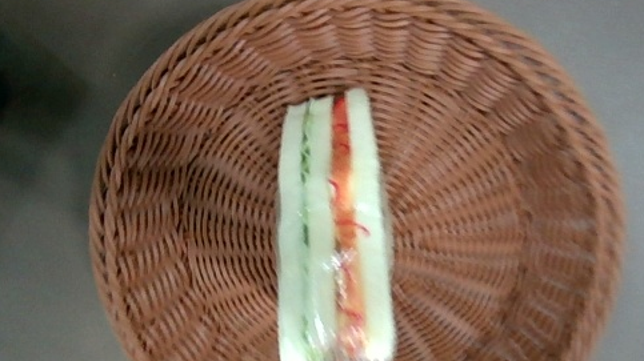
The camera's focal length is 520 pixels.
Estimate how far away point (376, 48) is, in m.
0.283
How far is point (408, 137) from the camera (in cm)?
30.6
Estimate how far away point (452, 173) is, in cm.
30.8
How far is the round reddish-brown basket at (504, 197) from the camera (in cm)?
28.2
